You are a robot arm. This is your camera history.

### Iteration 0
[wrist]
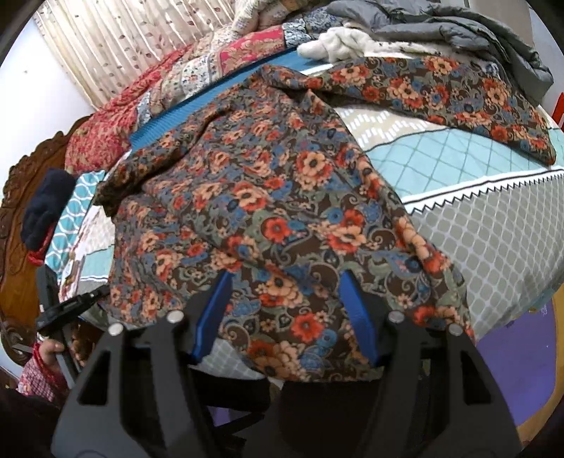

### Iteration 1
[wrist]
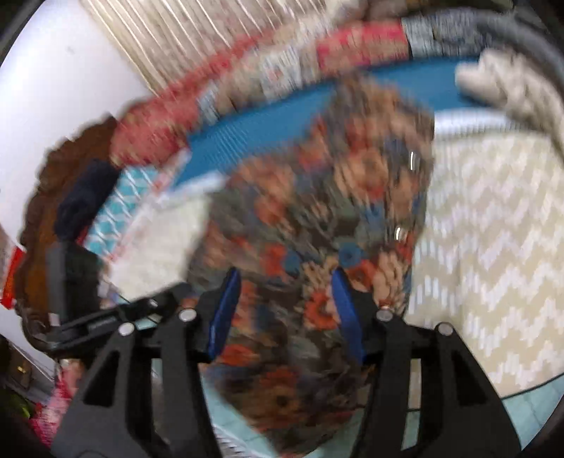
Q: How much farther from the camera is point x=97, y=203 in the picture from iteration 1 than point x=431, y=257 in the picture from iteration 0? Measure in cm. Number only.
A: 57.1
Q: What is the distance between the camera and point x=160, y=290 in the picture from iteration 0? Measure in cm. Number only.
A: 21.7
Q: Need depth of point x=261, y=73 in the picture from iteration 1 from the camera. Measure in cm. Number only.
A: 48.8
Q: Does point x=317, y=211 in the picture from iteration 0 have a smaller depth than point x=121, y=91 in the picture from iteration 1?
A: yes
